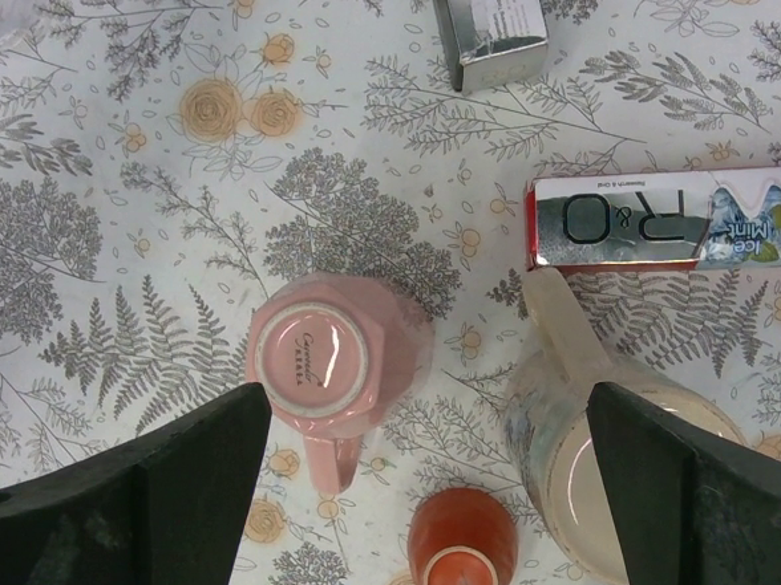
Question: Measuring how far the orange mug seen at column 461, row 527 is from the pink mug seen at column 340, row 334, with the tape's end hooked on the pink mug seen at column 340, row 334, which way does the tape run across the photo: right or left?
Answer: right

Question: If objects were handed over in order from the top of the image to the bottom, which of the pink mug seen at column 340, row 334 or the orange mug seen at column 461, row 527 would be handed over last?
Answer: the orange mug

Question: For an observer opposite the camera and looking at it, does the orange mug seen at column 461, row 527 appear to the right of the pink mug seen at column 340, row 334?
Answer: no

